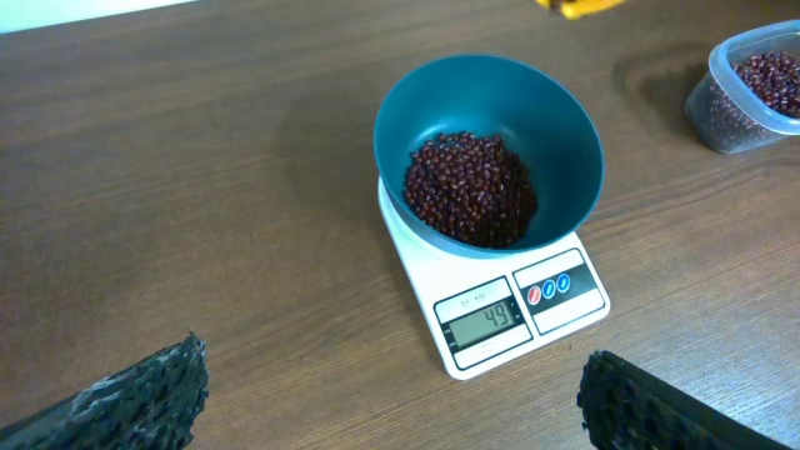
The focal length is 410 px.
Prompt: Is the bowl at pixel (481, 94) narrow enough for a 35 centimeters grip? Return JSON.
Response: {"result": true}

Prompt: Is the bowl at pixel (481, 94) down or up from the display as it appears in the image? Return JSON.
Response: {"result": "up"}

